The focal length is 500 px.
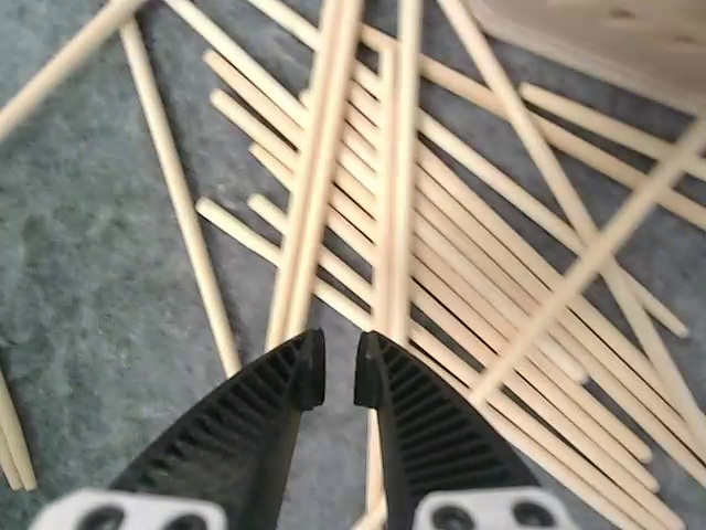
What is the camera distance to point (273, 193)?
164mm

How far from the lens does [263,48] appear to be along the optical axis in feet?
0.520

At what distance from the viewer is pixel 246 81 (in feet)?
0.516

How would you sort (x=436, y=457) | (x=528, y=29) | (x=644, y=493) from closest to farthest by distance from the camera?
1. (x=436, y=457)
2. (x=528, y=29)
3. (x=644, y=493)

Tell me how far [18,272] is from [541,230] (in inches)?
7.03

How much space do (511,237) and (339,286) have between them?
0.191ft

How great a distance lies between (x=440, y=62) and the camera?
0.156 metres

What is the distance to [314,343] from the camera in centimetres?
12.3

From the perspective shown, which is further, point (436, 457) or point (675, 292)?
point (675, 292)

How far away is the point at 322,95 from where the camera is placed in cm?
15.4

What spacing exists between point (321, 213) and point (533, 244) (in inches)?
2.74

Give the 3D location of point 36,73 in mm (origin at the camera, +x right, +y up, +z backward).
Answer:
(-108, 63, -163)

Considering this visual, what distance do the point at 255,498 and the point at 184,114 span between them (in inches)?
4.95

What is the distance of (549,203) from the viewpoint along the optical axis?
6.31 inches

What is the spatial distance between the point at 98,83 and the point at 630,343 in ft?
0.632

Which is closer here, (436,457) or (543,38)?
(436,457)

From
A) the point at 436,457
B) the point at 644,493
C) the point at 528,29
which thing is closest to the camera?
the point at 436,457

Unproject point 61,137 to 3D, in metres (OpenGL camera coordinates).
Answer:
(-0.101, 0.043, -0.166)

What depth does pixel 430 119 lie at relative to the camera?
157 millimetres

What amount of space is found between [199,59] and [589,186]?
0.131 meters

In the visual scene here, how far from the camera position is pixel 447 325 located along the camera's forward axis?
16.5 centimetres

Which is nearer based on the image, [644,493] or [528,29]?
[528,29]

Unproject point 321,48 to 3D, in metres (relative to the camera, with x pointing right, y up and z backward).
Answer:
(-0.013, 0.066, -0.152)
